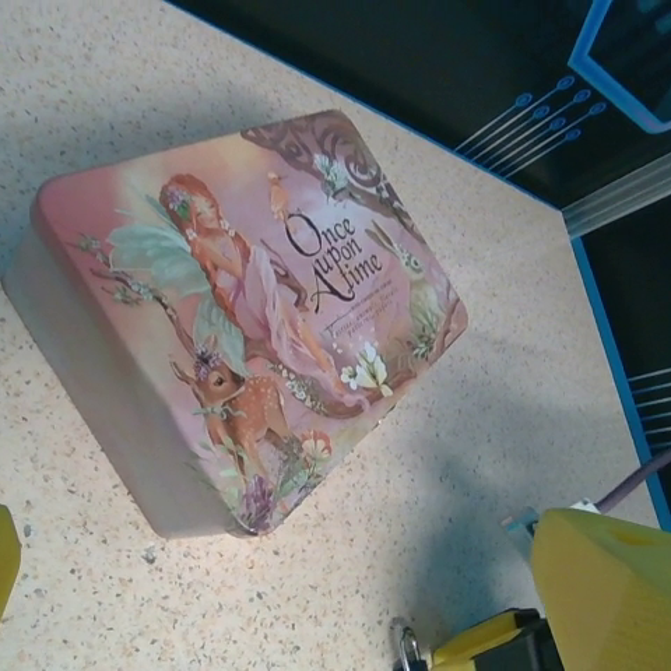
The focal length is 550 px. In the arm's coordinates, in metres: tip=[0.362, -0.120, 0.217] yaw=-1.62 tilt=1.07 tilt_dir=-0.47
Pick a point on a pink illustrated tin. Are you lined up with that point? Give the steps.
Pink illustrated tin: pixel (239, 299)
Going straight down, the gripper lands at: (1, 572)
Error right in the image ≈ 0.065 m
Error up in the image ≈ 0.123 m
Image right, in the arm's axes = (cos(yaw), sin(yaw)) = (cos(-1.62), sin(-1.62)) = (-0.049, -0.999)
Image up, in the arm's axes = (-sin(yaw), cos(yaw)) = (0.999, -0.049)
Move = error right × image right + error up × image up = 0.065 × (-0.049, -0.999) + 0.123 × (0.999, -0.049) = (0.120, -0.071) m
New position = tip + move = (0.362, -0.120) + (0.120, -0.071) = (0.482, -0.191) m
Length of the move = √(0.120² + (-0.071)²) = 0.139 m
Lined up (within 0.02 m)? 0.139 ≥ 0.02, so no
